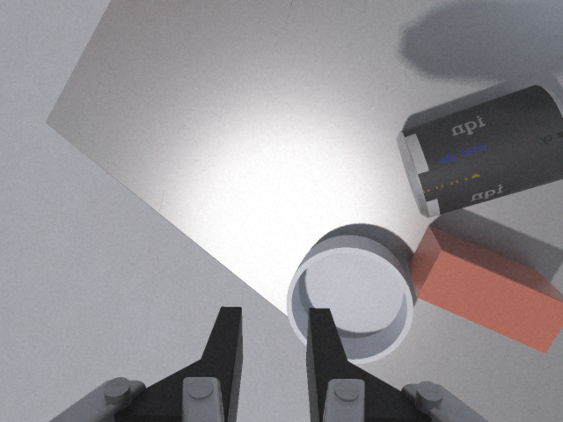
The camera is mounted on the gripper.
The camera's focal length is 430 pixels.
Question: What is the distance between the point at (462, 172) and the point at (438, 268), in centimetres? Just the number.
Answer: 7.4

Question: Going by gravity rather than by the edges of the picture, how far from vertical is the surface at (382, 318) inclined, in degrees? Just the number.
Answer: 90

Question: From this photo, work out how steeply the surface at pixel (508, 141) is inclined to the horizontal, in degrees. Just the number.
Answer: 13

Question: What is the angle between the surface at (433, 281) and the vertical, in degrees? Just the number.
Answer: 90

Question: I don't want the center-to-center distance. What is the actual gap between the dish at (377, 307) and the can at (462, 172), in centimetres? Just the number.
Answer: 4.8

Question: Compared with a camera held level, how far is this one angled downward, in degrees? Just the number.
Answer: 73

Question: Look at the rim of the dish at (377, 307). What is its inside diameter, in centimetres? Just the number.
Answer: 10.1

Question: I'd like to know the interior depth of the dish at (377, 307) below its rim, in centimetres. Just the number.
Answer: 3.7

